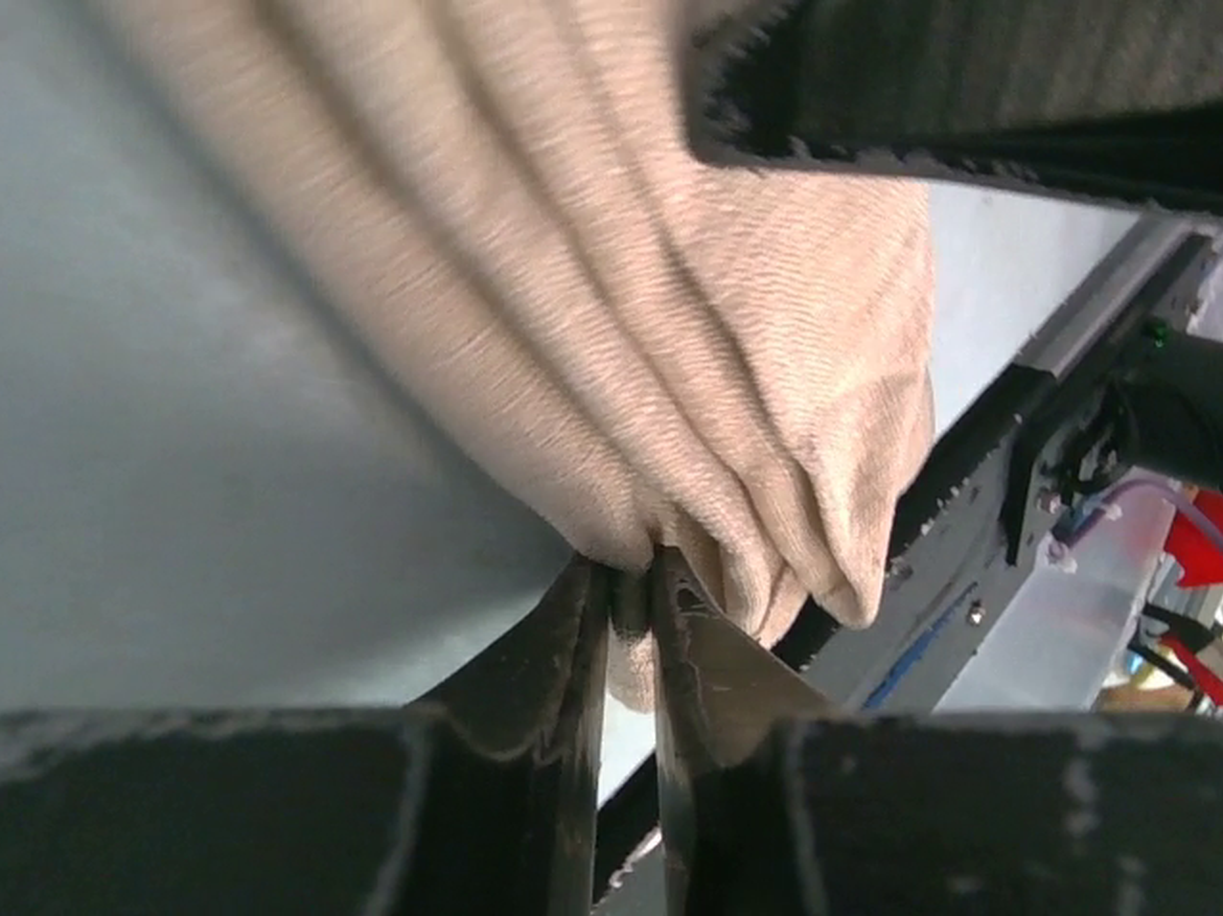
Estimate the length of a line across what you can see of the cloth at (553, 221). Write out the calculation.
Real span ≈ 5.2 cm
Endpoints: (415, 398), (679, 62)
Span in pixels = √((679 - 415)² + (398 - 62)²) = 427 px
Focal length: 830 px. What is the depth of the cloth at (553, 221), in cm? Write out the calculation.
Depth = focal length × real span / span in pixels = 830 × 5.2 / 427 = 10.1 cm
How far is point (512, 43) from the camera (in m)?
0.086
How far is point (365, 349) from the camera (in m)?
0.104
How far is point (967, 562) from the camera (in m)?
0.317
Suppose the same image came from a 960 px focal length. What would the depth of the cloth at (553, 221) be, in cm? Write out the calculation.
Depth = focal length × real span / span in pixels = 960 × 5.2 / 427 = 11.7 cm
